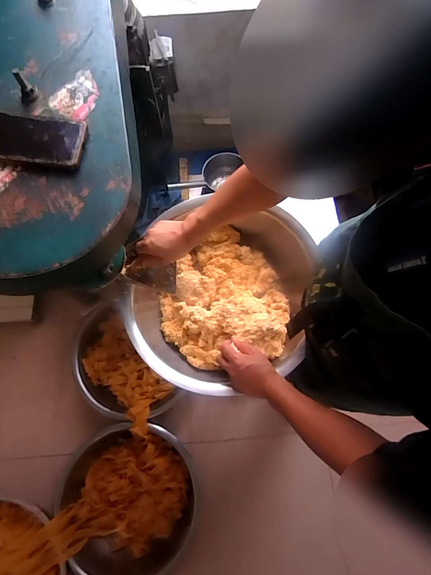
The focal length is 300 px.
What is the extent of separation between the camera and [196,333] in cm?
74.9

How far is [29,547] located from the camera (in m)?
1.100

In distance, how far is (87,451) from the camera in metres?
1.230

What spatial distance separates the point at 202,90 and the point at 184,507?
5.108ft

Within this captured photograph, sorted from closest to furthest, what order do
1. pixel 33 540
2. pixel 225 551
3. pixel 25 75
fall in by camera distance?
pixel 25 75 → pixel 33 540 → pixel 225 551

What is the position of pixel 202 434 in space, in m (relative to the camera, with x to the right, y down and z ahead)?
(-0.056, 0.652, 1.343)

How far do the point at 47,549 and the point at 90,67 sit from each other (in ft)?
4.823

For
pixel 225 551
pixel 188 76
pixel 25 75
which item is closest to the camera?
pixel 25 75

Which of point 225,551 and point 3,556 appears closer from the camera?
point 3,556

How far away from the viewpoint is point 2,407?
1.365 m

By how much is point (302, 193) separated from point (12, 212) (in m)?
0.398

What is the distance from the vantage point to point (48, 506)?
1.144 meters

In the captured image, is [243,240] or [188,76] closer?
[243,240]

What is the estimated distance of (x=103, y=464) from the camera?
4.128 feet

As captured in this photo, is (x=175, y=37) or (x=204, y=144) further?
(x=204, y=144)

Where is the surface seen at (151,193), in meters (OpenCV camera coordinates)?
(-0.217, -0.317, 1.020)

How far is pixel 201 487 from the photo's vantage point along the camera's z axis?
1.248m

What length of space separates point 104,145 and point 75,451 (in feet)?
4.368

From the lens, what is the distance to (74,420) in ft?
4.562

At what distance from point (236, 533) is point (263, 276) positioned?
1.383 m

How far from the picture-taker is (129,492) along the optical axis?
1.213m

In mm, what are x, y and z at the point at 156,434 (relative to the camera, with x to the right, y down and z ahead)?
(-238, 596, 1226)

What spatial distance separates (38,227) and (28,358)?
1.365 metres
